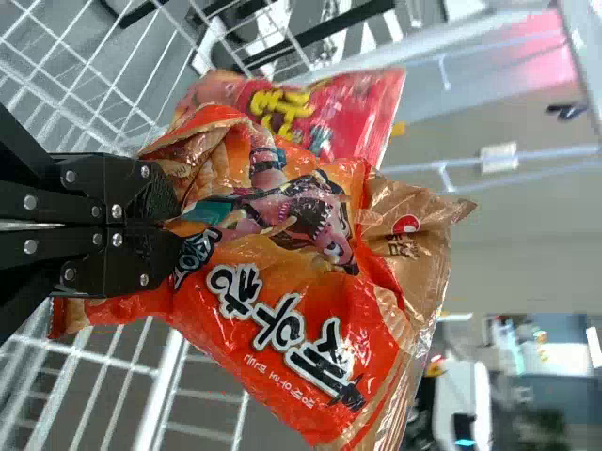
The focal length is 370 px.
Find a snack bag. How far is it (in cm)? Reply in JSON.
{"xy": [340, 117], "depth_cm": 29.0}
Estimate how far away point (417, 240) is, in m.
0.200
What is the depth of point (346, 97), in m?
0.304
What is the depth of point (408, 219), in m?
0.201
